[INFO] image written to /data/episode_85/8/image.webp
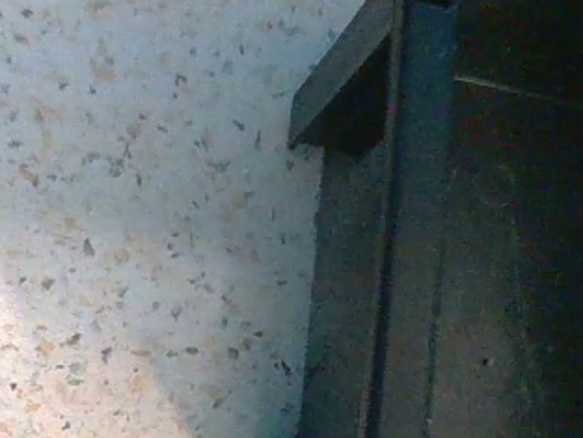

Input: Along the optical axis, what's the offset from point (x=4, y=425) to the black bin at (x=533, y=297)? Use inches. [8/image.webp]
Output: 1.4
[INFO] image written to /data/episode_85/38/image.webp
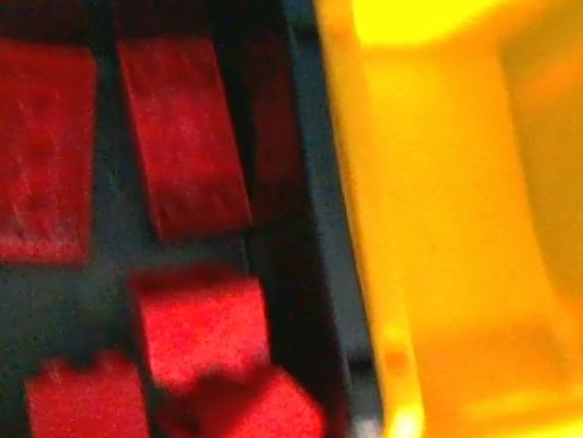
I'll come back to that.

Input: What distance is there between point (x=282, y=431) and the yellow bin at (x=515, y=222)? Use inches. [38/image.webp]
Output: 5.8
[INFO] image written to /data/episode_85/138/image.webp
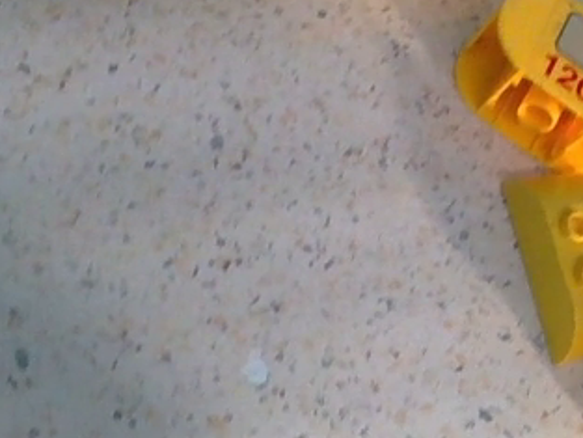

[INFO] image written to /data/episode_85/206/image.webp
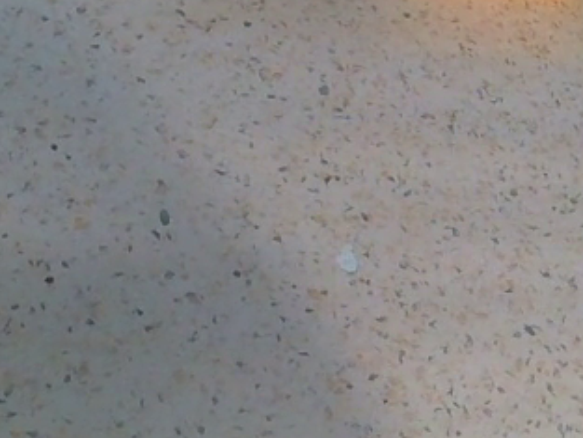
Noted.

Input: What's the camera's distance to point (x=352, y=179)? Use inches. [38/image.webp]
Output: 7.6
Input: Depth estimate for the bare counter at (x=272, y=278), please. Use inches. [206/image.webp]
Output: 9.4
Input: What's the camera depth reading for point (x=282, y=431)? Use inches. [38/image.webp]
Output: 7.5
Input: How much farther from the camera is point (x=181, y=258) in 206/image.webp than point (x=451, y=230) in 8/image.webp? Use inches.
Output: 1.4
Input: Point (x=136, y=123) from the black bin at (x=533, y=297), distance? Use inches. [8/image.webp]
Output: 4.5
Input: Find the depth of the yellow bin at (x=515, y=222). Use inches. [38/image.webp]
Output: 11.5
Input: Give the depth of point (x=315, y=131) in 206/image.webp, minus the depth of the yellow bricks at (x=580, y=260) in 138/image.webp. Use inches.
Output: 1.9
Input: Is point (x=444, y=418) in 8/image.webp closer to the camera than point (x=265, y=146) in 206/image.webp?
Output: Yes
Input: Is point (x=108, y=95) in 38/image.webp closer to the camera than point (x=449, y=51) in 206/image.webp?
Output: Yes
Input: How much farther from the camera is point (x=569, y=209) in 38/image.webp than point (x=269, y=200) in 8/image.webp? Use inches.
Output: 3.4
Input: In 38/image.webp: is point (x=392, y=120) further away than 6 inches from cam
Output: Yes
